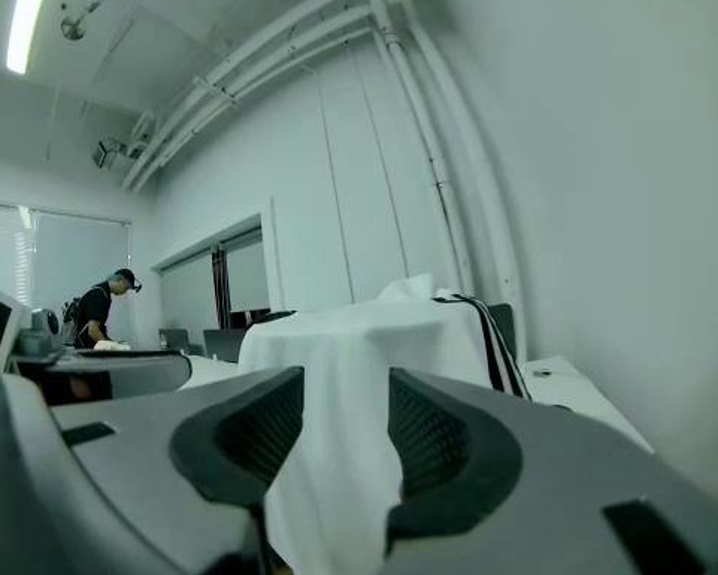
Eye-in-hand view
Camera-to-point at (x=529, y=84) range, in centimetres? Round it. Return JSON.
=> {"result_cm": 73}
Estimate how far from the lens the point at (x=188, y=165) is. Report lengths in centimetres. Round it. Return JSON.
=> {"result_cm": 183}
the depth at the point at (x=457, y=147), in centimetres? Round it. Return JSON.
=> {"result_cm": 94}
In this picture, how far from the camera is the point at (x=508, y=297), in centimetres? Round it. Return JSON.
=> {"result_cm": 82}
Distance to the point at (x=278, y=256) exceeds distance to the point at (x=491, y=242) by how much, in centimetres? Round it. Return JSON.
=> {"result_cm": 49}
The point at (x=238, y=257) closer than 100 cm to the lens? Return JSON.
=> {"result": false}
